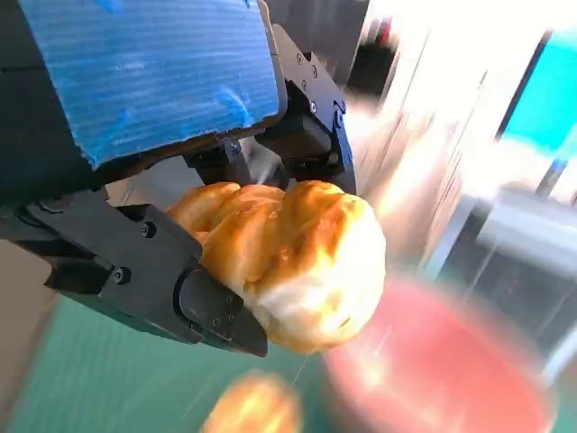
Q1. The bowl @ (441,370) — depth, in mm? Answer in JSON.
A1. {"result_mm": 359}

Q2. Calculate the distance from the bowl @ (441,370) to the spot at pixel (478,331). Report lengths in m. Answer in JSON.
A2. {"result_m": 0.061}

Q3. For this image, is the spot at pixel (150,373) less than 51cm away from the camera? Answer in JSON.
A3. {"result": true}

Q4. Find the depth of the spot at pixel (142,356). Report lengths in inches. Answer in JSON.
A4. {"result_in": 13.9}

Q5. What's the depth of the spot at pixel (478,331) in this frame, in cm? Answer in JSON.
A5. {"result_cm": 37.7}

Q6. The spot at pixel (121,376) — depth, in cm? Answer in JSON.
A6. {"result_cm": 32.8}

